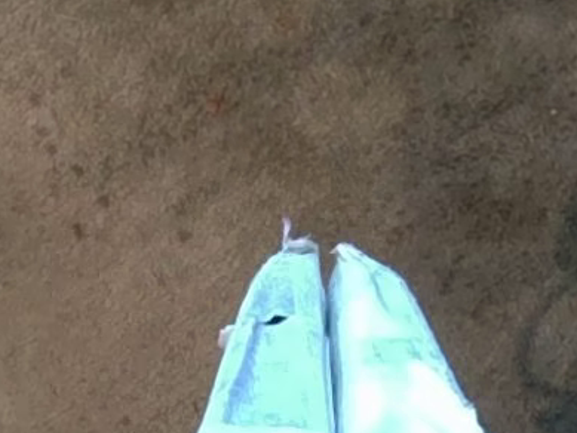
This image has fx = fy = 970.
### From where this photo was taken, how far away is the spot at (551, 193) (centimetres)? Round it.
Around 50 centimetres.

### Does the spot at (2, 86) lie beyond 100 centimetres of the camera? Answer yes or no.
No.

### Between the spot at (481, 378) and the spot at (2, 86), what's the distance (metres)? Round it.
approx 0.29 metres

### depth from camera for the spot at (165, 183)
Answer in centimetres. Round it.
Roughly 50 centimetres from the viewpoint.

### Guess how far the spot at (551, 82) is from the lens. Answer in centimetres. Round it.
Looks like 50 centimetres.

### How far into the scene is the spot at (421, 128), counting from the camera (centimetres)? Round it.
Close to 50 centimetres.

